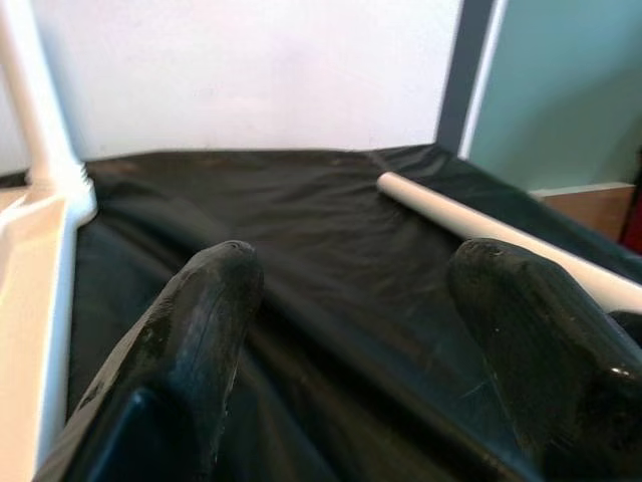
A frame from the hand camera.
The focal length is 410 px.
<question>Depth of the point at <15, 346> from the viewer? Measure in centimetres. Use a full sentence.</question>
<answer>The distance from the camera to the point at <15, 346> is 23.0 centimetres.</answer>
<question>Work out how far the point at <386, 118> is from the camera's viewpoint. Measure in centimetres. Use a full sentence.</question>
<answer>Seen from the camera, the point at <386, 118> lies at a depth of 71.5 centimetres.</answer>
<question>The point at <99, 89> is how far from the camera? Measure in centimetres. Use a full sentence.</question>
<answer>The z-distance from the camera to the point at <99, 89> is 51.3 centimetres.</answer>
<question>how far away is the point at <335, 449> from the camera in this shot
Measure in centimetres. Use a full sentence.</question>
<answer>The depth of the point at <335, 449> is 20.1 centimetres.</answer>
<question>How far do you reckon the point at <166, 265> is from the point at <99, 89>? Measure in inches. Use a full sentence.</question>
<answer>The direct distance between the point at <166, 265> and the point at <99, 89> works out to 13.0 inches.</answer>
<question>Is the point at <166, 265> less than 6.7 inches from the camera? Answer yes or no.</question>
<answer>No.</answer>
